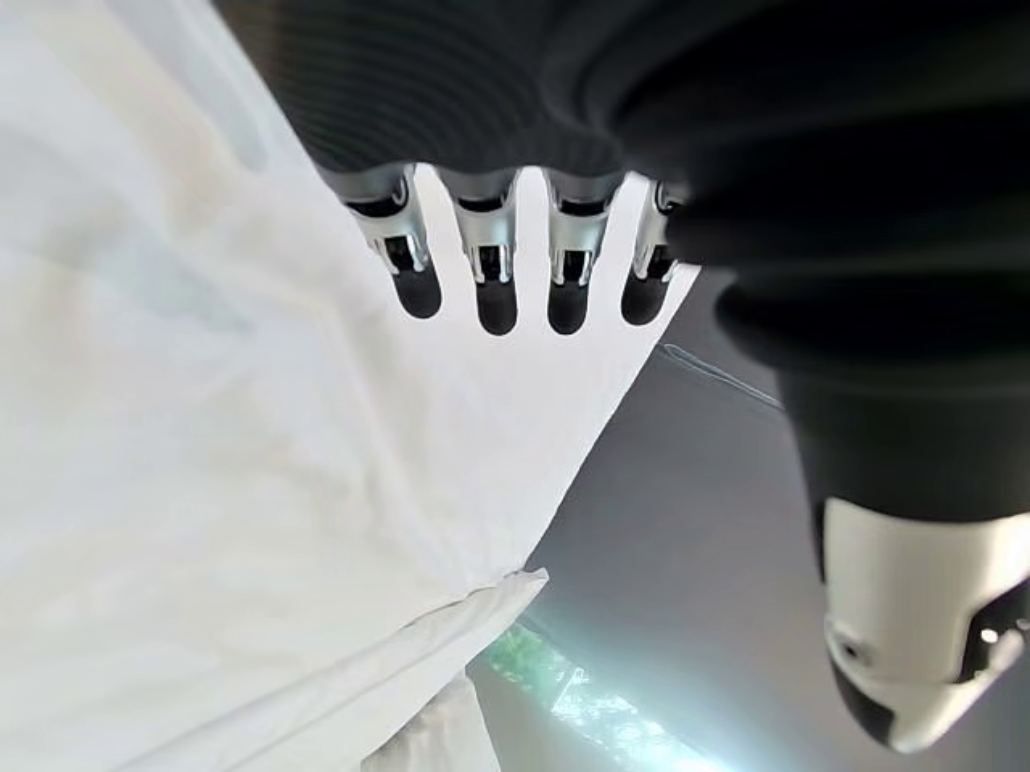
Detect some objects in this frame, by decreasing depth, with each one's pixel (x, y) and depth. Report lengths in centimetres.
1. thin grey cord: [678, 356]; 133.9 cm
2. white cloth: [449, 734]; 72.4 cm
3. white cloth: [337, 716]; 49.4 cm
4. white cloth: [234, 468]; 24.3 cm

